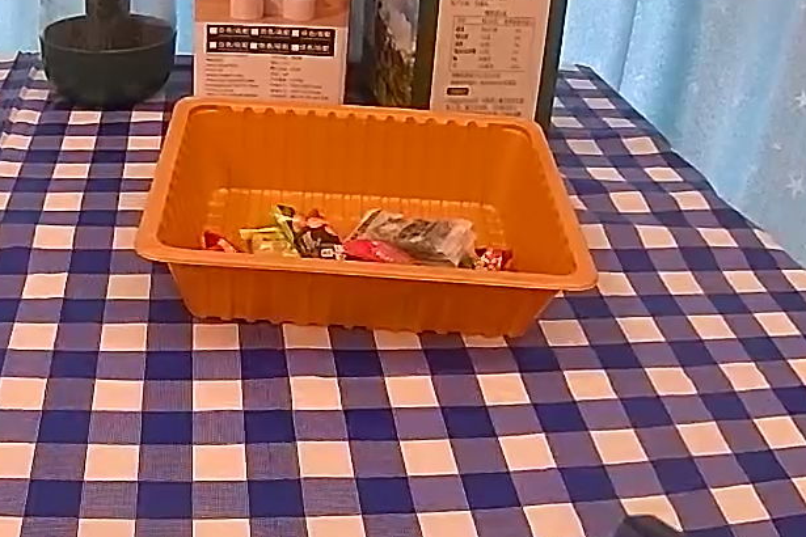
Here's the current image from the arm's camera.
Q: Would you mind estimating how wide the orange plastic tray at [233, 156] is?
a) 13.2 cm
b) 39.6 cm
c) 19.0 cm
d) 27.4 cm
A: d
